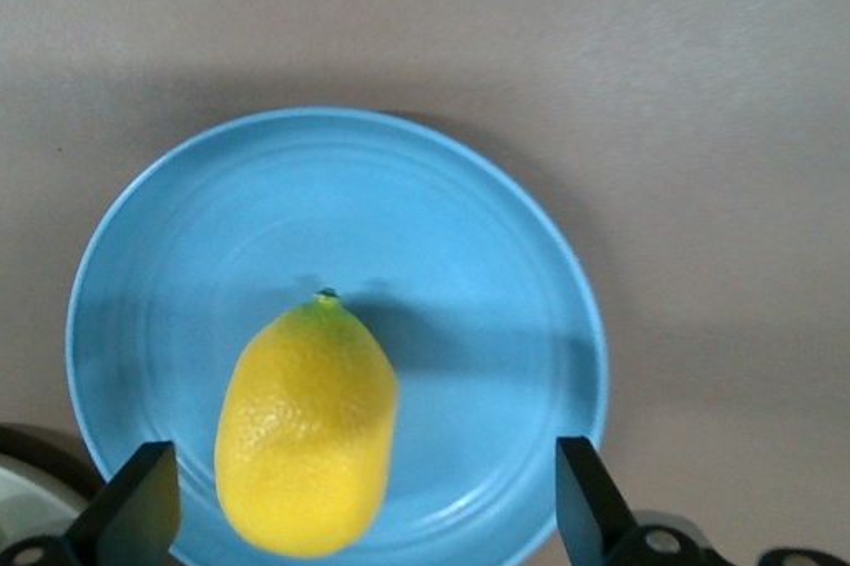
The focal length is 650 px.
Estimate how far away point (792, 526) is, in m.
0.254
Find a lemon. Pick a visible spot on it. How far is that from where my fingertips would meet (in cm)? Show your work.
Where the fingertips would meet: at (368, 447), depth: about 16.4 cm
Lemon: at (309, 409), depth: about 19.9 cm
Ahead = object depth - fingertip depth = 19.9 - 16.4 = 3.5 cm
Right of the fingertips: about -2.1 cm
Down from the fingertips: about 0.1 cm
Total distance = sqrt(ahead^2 + right^2 + down^2) = sqrt(3.5^2 + (-2.1)^2 + 0.1^2) = 4.1 cm
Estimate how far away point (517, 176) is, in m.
0.238
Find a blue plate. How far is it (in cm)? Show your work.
Location: (276, 206)
Edge pixels: (67, 358), (605, 358)
Apparent span = 605 - 67 = 538 px
True span: about 19.6 cm
Depth = focal length * true span / apparent span = 650 * 19.6 / 538 = 23.7 cm
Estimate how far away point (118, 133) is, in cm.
24.9
